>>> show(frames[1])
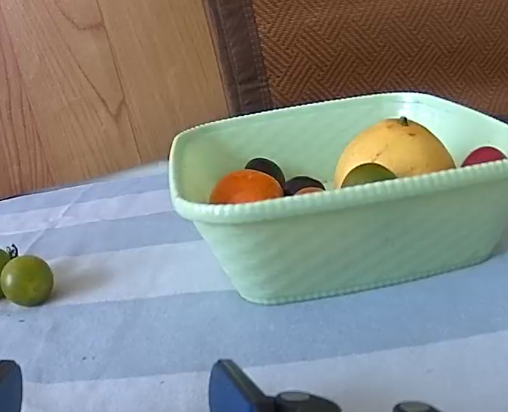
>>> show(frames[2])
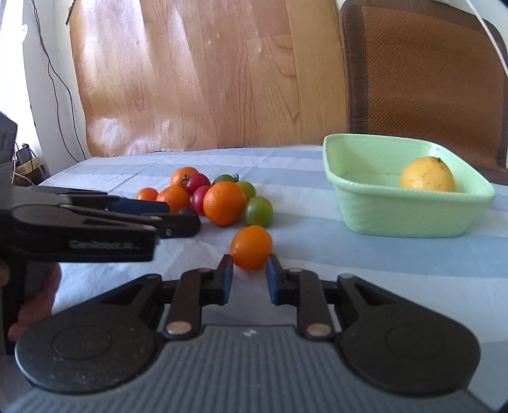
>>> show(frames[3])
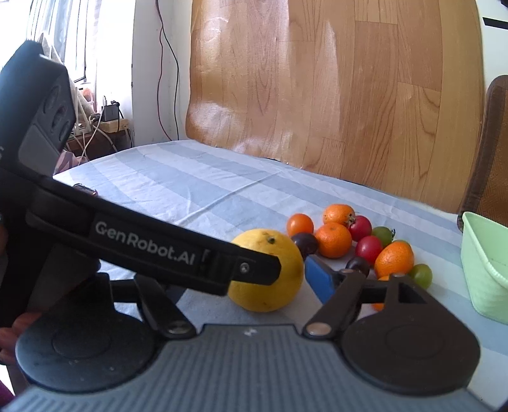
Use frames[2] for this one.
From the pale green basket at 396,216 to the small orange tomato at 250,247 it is 12 cm.
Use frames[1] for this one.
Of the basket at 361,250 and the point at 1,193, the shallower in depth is the basket at 361,250.
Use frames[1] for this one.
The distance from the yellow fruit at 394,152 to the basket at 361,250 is 5 cm.
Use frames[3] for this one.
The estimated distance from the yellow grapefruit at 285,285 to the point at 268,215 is 17 cm.
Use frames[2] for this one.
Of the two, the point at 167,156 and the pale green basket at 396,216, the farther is the point at 167,156.
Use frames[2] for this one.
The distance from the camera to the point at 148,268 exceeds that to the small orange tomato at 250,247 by 4 cm.
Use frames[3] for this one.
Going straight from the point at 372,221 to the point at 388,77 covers 28 cm.
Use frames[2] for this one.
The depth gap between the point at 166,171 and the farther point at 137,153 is 17 cm.
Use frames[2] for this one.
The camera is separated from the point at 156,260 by 19 cm.
